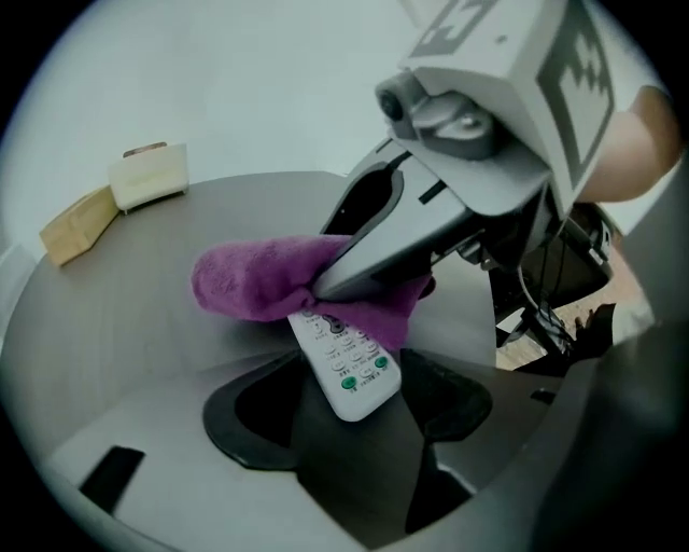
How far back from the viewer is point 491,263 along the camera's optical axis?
0.109 metres

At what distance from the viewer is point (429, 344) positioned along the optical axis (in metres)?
0.136

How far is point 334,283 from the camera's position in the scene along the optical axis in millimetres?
102

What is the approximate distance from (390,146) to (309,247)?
9.8 centimetres

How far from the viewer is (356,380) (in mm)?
60

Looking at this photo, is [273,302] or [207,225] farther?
[207,225]

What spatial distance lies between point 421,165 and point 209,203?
15.68 inches

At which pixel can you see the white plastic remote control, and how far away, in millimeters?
(348,371), 62 millimeters

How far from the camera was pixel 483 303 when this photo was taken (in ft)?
0.658

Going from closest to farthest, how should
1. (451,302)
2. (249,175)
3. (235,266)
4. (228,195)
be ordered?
1. (235,266)
2. (451,302)
3. (228,195)
4. (249,175)

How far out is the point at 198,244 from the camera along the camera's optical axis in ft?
0.562

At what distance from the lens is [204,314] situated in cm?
11.0

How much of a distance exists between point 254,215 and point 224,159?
0.406 meters

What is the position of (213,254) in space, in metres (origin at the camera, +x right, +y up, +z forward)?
(-0.095, 0.013, 0.096)

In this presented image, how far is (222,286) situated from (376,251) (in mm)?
104

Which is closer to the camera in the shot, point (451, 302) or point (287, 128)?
point (451, 302)

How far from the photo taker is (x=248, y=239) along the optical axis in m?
0.198

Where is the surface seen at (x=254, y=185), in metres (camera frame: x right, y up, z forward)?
(-0.264, 0.248, 0.394)
